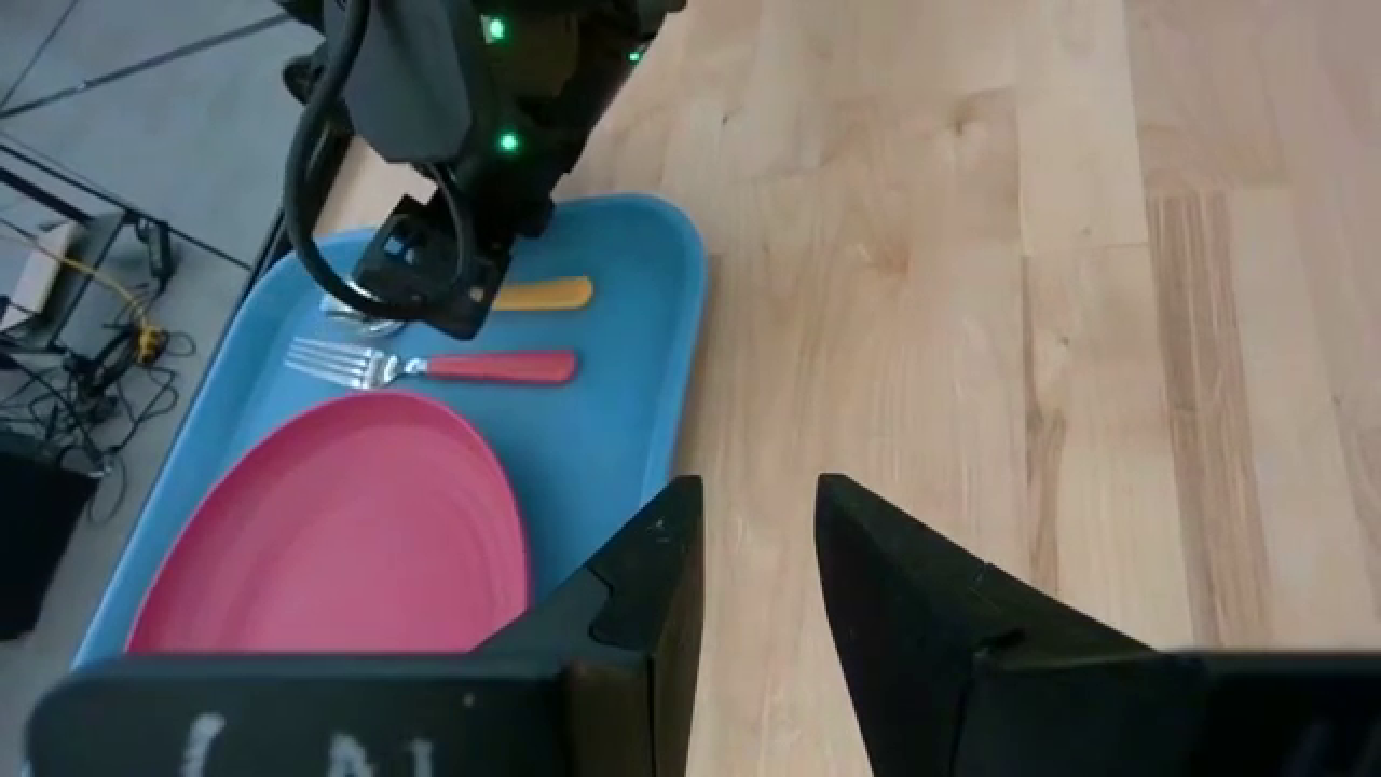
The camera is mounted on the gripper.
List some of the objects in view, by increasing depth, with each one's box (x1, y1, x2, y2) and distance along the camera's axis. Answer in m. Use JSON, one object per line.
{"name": "blue tray", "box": [76, 194, 706, 665], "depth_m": 0.341}
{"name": "pink plate", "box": [127, 393, 531, 652], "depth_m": 0.374}
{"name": "fork with red handle", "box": [285, 337, 578, 391], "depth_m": 0.438}
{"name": "black box", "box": [0, 432, 97, 639], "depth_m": 2.032}

